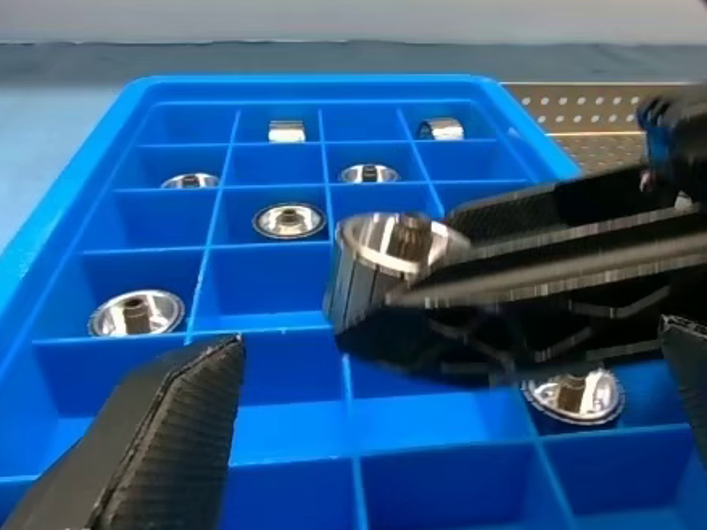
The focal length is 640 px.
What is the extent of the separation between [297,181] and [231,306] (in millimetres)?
108

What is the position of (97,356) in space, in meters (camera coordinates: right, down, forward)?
(-0.083, 0.030, 0.210)

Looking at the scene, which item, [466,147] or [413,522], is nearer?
[413,522]

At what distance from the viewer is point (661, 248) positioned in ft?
0.346

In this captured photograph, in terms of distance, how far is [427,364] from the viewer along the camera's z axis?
121 mm

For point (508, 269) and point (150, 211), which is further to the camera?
point (150, 211)

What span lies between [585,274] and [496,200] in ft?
0.202

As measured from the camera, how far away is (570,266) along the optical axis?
0.108 metres

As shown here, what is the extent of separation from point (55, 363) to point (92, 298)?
0.052 m

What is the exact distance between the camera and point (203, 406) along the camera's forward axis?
0.086m

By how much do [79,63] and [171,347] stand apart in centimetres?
45.2

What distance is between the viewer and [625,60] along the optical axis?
63.3cm

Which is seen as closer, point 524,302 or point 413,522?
point 524,302

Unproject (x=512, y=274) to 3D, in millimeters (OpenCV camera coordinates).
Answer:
(29, 2, 111)

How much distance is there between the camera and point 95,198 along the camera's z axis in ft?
0.905

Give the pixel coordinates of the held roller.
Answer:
(390,248)

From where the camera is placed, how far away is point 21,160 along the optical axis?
0.409 metres

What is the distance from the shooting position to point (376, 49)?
2.105 feet
